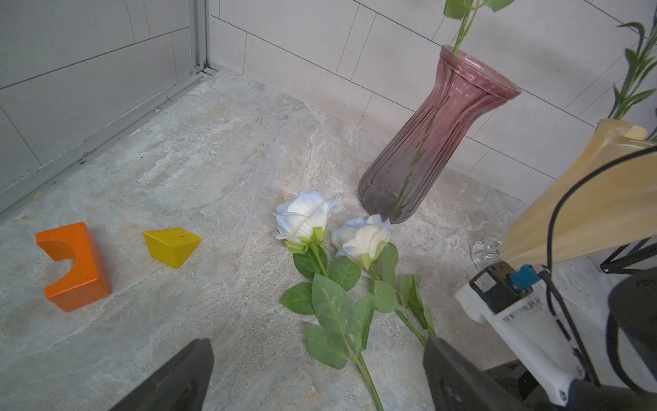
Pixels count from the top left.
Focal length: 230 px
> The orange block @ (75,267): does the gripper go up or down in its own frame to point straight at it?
down
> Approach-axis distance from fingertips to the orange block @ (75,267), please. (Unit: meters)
roughly 0.082 meters
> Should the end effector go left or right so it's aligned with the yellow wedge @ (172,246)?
left
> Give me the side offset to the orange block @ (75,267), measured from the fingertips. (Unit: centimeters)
left 19.4 centimeters
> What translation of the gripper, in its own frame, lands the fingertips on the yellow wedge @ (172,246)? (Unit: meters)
left 0.133 meters, down 0.031 meters, forward 0.110 meters
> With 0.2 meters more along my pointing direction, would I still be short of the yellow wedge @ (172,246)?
no
